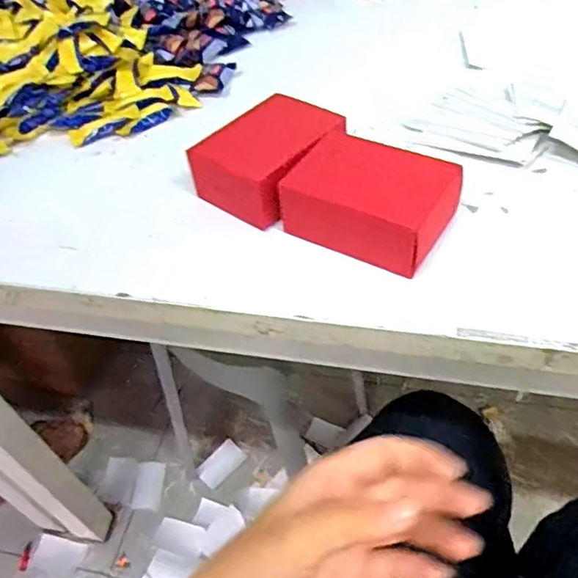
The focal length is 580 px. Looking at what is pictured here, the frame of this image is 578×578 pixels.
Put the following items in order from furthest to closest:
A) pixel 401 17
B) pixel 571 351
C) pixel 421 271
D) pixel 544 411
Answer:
pixel 544 411 > pixel 401 17 > pixel 421 271 > pixel 571 351

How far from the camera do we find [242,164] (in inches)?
16.44

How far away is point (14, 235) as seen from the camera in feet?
2.250

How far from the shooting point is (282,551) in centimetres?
23.4

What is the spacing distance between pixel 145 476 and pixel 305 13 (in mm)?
833

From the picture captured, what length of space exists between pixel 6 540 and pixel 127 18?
2.916 ft

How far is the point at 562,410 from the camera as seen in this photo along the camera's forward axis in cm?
106.1

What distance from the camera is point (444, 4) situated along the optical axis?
694mm

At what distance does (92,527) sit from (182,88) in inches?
32.22

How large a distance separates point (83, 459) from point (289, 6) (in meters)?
0.862

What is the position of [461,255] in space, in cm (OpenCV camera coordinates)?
(12.3, -2.4, 41.2)

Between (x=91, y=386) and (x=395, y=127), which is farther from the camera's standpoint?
(x=91, y=386)

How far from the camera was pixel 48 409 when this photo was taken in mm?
1073

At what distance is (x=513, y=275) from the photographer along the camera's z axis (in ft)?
1.298

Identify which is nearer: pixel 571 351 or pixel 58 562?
pixel 571 351

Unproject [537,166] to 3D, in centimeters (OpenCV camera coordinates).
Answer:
(19.9, -9.8, 46.3)

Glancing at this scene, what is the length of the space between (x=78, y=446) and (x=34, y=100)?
797 millimetres

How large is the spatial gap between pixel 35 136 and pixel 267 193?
0.273 m

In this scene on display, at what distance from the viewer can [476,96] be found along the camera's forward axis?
0.525 meters

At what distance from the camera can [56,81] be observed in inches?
22.73

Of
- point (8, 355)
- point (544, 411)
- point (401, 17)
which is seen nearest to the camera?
point (401, 17)

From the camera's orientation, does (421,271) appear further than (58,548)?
No

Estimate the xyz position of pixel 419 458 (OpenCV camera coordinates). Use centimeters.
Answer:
(6.2, 8.0, 27.4)
